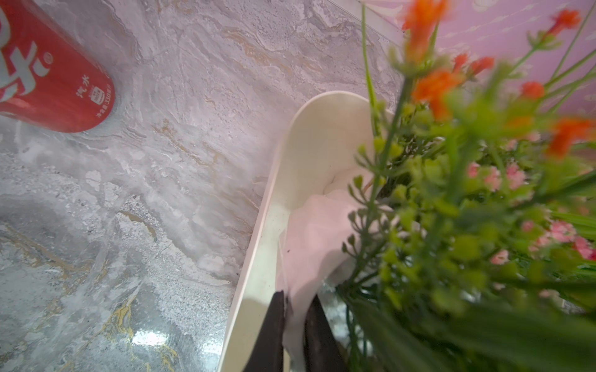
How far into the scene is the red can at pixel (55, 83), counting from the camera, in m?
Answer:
0.123 m
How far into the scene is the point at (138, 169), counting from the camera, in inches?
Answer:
7.5 in
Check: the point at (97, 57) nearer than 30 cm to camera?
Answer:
Yes
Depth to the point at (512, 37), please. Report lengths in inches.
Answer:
10.0 in
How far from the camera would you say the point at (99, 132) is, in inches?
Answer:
7.2 in
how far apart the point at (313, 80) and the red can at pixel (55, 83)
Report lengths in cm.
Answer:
20.6 cm
